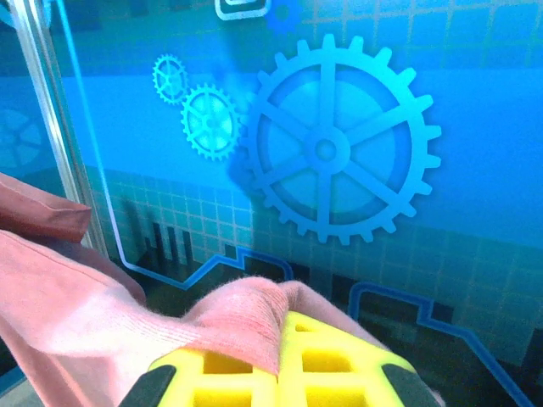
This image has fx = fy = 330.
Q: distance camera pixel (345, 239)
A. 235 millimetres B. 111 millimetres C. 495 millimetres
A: C
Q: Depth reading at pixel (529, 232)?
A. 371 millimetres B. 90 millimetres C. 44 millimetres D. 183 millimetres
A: A
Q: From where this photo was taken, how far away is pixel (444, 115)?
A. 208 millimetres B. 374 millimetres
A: B
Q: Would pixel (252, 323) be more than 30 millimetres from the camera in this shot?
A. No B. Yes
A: B
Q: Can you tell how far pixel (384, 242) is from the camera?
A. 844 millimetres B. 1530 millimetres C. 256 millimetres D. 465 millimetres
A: D
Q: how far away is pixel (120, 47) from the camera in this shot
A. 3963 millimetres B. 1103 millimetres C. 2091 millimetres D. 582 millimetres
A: D
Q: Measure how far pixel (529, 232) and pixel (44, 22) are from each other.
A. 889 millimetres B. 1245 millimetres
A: A
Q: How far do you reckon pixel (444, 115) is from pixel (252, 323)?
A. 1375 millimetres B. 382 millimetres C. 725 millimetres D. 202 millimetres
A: B
